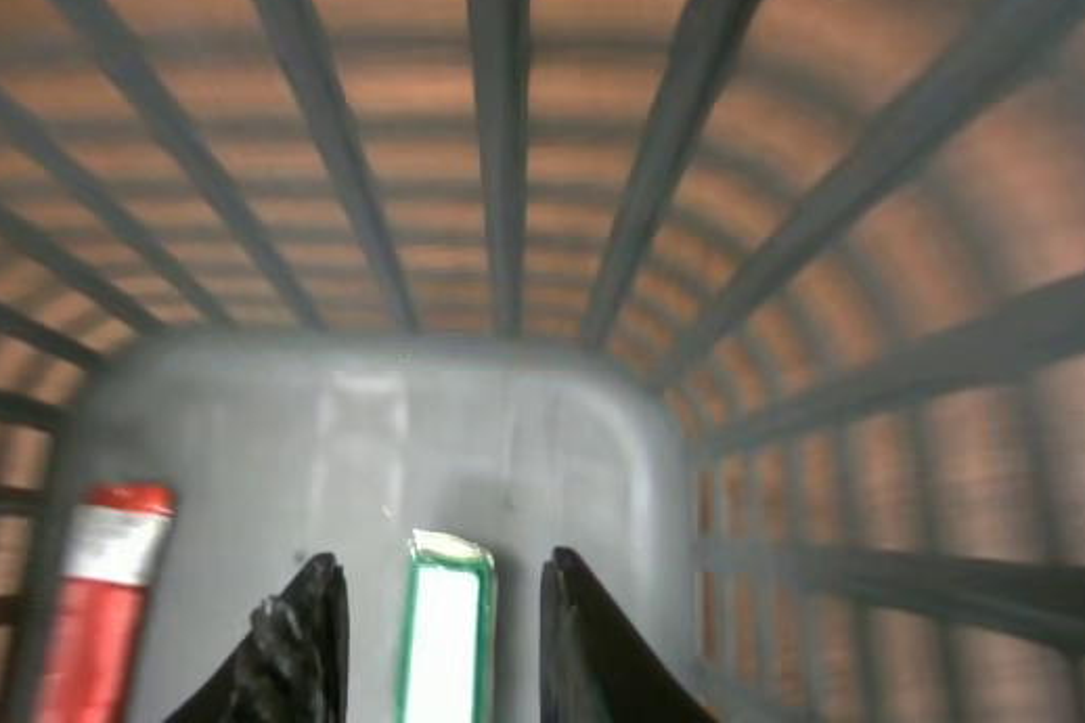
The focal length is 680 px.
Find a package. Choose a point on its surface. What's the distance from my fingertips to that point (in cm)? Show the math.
Where the fingertips would meet: at (441, 587), depth ≈ 9.5 cm
Package: at (122, 520), depth ≈ 24.8 cm
Forward = object depth - fingertip depth = 24.8 - 9.5 = 15.3 cm
Right of the fingertips ≈ -11.9 cm
Down from the fingertips ≈ 3.0 cm
Total distance = √(forward² + right² + down²) = √(15.3² + (-11.9)² + 3.0²) = 19.6 cm
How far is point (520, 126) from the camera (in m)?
0.13
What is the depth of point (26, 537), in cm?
24.0
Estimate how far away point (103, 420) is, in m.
0.26
